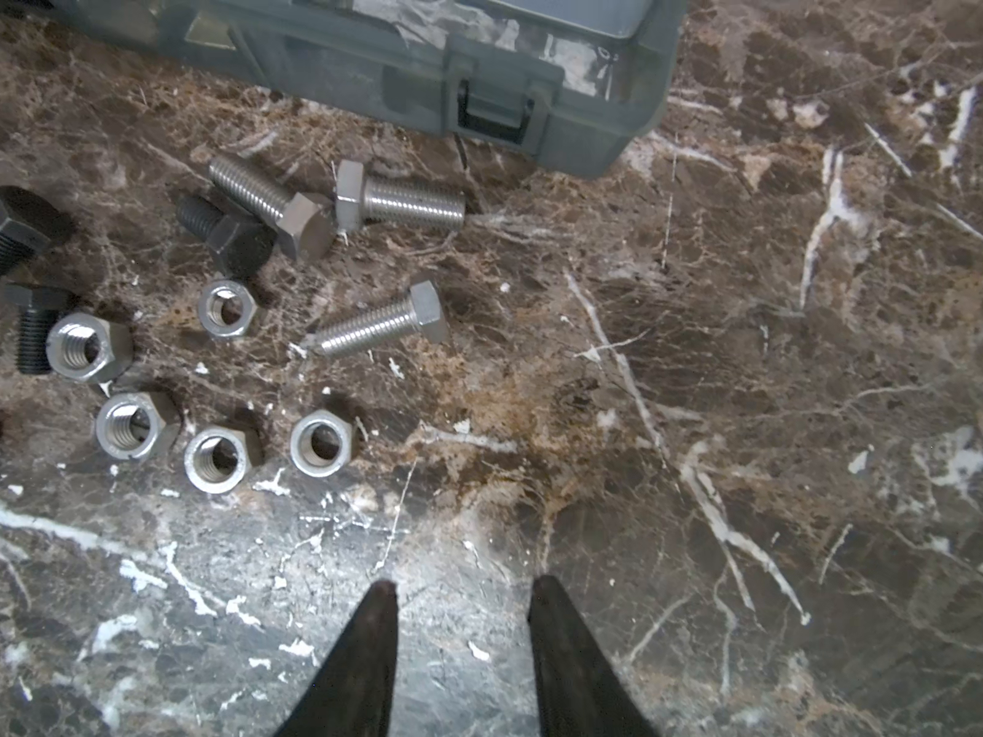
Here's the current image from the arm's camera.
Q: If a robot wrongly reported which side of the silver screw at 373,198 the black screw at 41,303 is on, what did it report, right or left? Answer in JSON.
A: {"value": "right"}
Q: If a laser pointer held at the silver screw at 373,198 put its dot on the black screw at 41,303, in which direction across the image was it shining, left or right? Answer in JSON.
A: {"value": "left"}
